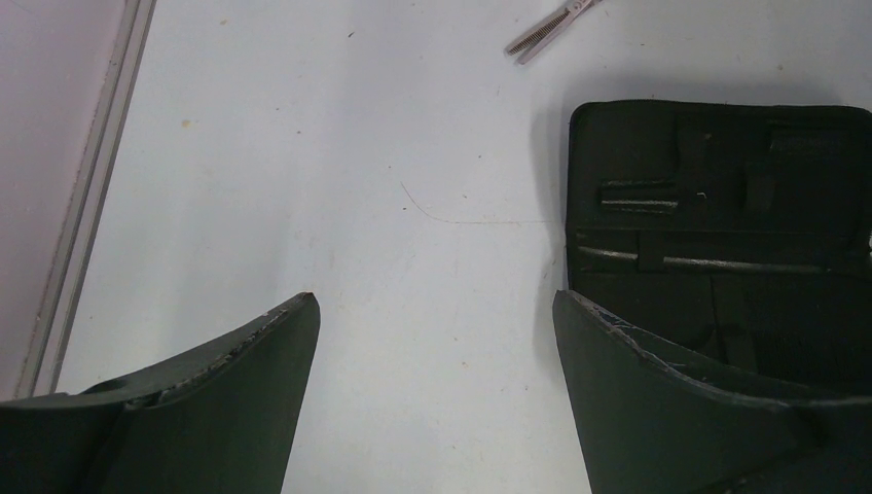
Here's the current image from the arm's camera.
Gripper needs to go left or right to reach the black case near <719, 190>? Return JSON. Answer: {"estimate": "right"}
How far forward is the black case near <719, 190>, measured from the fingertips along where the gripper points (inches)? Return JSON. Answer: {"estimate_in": 6.0}
